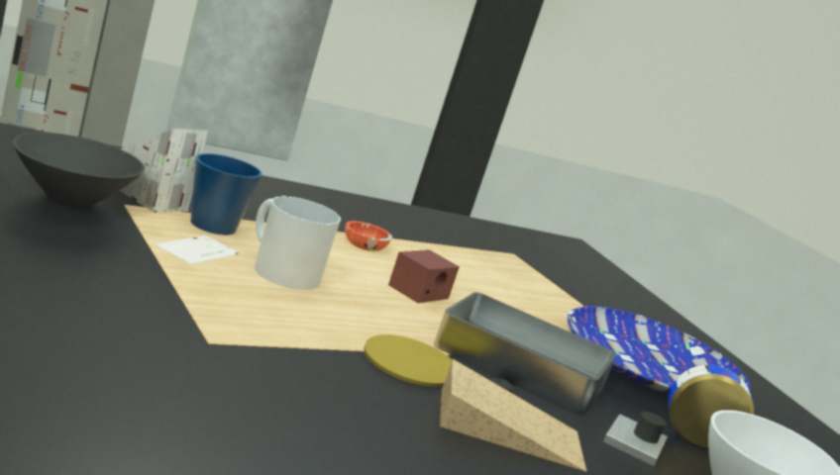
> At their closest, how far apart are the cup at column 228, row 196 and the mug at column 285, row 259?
0.032 m
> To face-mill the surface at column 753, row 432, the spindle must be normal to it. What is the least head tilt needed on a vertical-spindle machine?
71°
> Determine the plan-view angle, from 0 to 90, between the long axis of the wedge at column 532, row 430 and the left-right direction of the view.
3°
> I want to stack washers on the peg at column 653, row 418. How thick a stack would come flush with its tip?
0.021 m
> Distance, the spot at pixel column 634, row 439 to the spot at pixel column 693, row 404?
0.086 m
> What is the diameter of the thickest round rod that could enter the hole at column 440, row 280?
0.023 m
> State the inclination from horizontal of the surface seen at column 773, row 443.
70°
